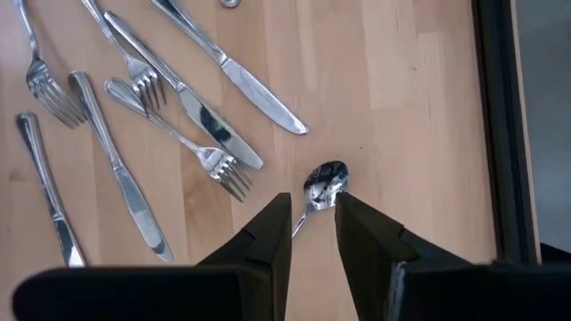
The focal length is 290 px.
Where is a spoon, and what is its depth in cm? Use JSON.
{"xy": [323, 184], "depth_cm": 26.3}
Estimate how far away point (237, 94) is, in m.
0.29
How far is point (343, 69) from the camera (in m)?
0.28
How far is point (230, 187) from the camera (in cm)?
28.5
